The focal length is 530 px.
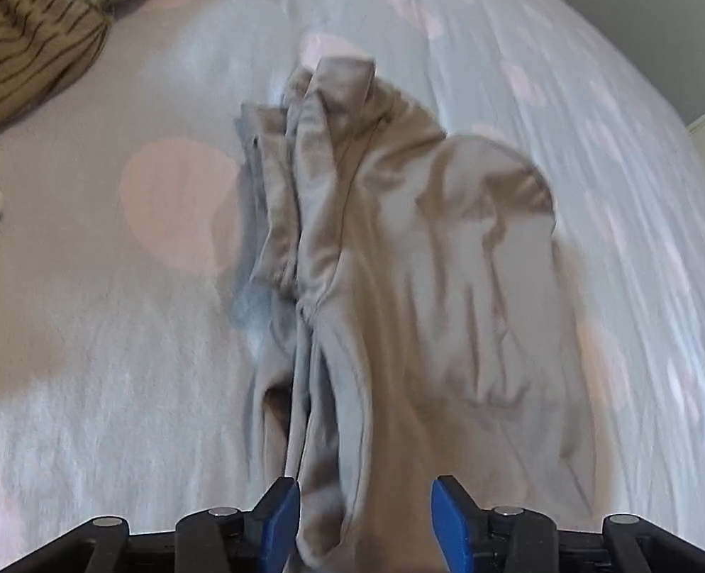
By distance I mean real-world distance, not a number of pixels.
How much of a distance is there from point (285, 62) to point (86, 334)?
217mm

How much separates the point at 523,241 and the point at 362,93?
0.409 feet

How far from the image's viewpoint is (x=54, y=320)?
0.560 ft

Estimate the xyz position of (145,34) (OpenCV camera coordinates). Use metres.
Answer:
(-0.118, -0.149, 0.264)

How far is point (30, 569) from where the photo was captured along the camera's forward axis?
0.217 ft

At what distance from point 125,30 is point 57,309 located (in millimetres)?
179

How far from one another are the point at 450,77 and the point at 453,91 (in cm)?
1.9

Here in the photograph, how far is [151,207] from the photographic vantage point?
8.49 inches

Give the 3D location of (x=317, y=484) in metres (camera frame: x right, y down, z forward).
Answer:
(-0.012, 0.064, 0.164)

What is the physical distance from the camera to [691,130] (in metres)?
2.12

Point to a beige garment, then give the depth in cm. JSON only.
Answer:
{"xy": [403, 288], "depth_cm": 23.5}

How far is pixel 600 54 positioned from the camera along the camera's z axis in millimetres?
941

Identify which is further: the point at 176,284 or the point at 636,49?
the point at 636,49

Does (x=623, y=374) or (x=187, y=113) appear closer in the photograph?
(x=187, y=113)

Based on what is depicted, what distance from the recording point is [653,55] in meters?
1.85

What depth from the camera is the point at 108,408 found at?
0.17m

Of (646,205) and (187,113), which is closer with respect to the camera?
(187,113)

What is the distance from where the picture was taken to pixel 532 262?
0.963ft
